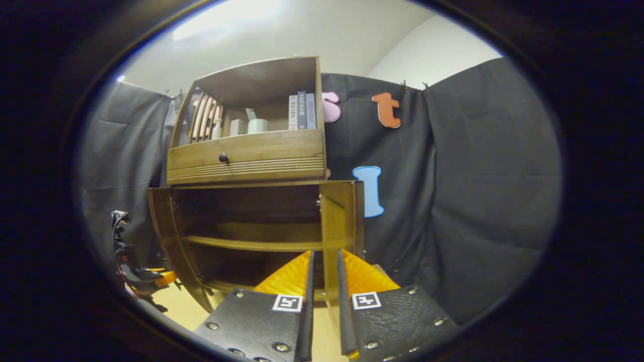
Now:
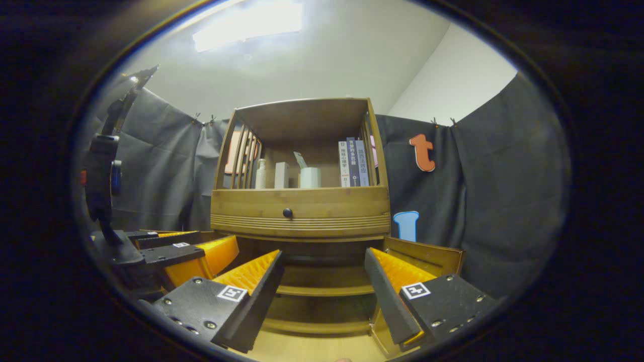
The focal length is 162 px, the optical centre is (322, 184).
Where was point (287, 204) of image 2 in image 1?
[224, 150]
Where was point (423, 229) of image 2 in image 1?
[386, 187]
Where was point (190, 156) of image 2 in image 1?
[159, 127]
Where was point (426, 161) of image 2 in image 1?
[391, 118]
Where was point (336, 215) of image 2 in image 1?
[266, 157]
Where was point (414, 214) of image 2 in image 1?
[376, 170]
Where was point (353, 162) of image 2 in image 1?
[301, 112]
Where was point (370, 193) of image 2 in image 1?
[303, 135]
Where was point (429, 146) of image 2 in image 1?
[395, 104]
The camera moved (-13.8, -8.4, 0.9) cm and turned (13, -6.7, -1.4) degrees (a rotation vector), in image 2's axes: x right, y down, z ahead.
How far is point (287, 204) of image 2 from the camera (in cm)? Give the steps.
Same point in image 1: (224, 150)
Lens distortion: too large to triangulate
Estimated depth ≈ 44.1 cm
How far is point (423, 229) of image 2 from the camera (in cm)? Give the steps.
Same point in image 1: (386, 187)
Lens distortion: too large to triangulate
Estimated depth ≈ 78.1 cm
